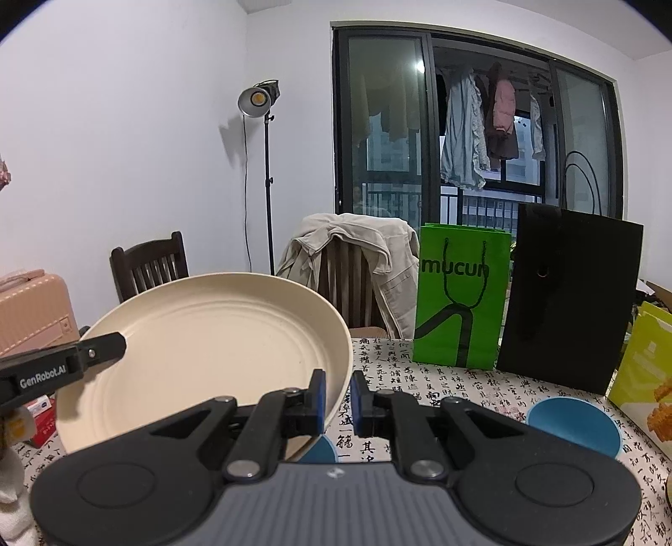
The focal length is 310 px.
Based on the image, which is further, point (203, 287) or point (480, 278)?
point (480, 278)

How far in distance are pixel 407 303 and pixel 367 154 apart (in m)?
1.186

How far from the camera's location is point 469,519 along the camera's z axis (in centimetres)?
3.9

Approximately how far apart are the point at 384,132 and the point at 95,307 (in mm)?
1928

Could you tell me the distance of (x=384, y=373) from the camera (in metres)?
0.594

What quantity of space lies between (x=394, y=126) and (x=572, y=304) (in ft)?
6.021

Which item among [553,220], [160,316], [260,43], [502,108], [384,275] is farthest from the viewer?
[502,108]

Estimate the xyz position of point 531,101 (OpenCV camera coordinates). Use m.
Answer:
(1.800, -1.876, 2.025)

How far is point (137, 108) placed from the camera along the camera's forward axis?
0.823 m

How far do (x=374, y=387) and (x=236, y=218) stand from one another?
163.2 centimetres

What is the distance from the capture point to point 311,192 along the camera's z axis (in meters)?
1.838

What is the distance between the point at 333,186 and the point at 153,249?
1204 millimetres

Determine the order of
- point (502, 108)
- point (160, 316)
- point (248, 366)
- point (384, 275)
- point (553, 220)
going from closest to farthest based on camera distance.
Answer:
point (248, 366)
point (160, 316)
point (553, 220)
point (384, 275)
point (502, 108)

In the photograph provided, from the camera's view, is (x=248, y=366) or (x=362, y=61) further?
(x=362, y=61)

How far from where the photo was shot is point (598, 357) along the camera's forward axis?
428mm

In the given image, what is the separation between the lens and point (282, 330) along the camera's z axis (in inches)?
7.83

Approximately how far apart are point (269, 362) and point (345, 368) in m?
0.054

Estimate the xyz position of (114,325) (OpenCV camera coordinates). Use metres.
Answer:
(-0.164, 0.016, 0.187)

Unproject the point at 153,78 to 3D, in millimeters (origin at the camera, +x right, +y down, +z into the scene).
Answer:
(-744, -910, 848)

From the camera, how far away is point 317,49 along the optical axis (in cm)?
156.3

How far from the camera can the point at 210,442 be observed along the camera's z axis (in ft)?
0.213

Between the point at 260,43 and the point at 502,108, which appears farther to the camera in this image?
the point at 502,108

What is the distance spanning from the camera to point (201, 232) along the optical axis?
145.3 centimetres
